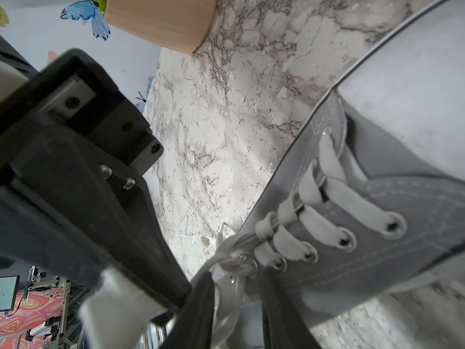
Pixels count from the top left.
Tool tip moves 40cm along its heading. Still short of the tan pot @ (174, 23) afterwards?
No.
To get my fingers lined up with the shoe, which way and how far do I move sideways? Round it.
Probably 5cm to the right.
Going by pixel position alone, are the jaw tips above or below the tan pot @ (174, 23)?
The jaw tips appear below the tan pot @ (174, 23) in the image.
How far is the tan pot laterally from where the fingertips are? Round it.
8cm to the left.
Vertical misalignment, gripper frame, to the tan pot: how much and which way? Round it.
The tan pot is 14cm up.
